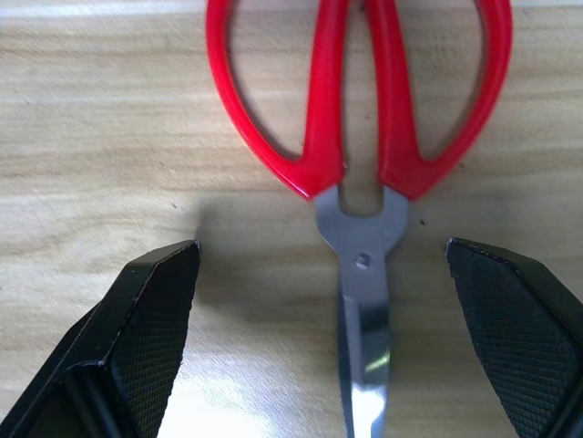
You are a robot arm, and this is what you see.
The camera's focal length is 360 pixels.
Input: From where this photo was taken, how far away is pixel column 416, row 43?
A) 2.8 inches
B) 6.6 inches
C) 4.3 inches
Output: C) 4.3 inches
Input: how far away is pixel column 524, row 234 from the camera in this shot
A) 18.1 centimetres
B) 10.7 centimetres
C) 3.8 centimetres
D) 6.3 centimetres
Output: B) 10.7 centimetres
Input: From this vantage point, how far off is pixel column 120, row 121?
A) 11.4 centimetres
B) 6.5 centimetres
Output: A) 11.4 centimetres
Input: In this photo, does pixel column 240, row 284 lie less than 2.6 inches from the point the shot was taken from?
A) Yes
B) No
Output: B) No
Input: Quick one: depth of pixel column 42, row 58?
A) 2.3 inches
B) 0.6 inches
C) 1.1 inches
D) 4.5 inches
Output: D) 4.5 inches
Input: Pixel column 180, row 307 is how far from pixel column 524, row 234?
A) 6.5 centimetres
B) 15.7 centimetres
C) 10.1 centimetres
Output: C) 10.1 centimetres
